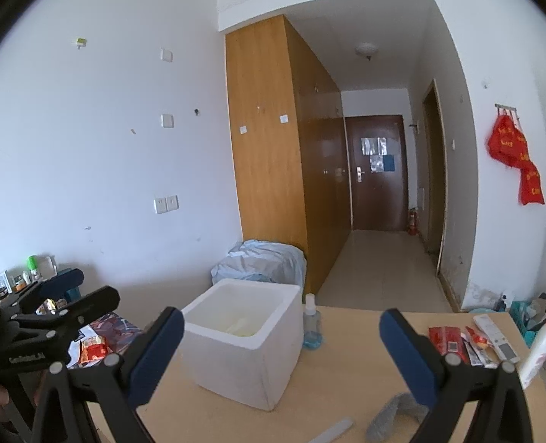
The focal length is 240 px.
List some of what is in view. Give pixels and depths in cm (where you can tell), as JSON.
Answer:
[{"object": "pale flat strip", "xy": [324, 438], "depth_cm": 22.0}, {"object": "white remote control", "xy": [497, 339]}, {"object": "counter", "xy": [357, 364], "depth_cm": 37.2}]

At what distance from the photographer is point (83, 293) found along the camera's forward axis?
794mm

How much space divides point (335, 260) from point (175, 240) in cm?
201.0

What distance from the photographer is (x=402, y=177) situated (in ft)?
11.360

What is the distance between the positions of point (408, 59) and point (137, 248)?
336.8cm

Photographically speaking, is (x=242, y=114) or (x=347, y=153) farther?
(x=347, y=153)

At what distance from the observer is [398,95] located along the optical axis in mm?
3151

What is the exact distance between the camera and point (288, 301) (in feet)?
1.199

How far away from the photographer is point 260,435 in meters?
0.243

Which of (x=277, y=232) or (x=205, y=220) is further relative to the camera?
(x=277, y=232)

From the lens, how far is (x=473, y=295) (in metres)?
1.166

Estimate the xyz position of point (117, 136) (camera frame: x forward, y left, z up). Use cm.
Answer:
(97.6, 81.5, 46.5)

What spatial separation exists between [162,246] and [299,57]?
188.2 cm

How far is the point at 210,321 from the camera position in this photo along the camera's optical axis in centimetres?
40.4

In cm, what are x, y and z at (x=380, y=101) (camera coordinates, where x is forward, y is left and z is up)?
(333.3, -179.2, 209.5)

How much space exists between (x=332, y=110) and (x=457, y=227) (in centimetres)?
211.9

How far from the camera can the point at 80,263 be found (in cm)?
80.0

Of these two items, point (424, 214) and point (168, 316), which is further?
point (424, 214)
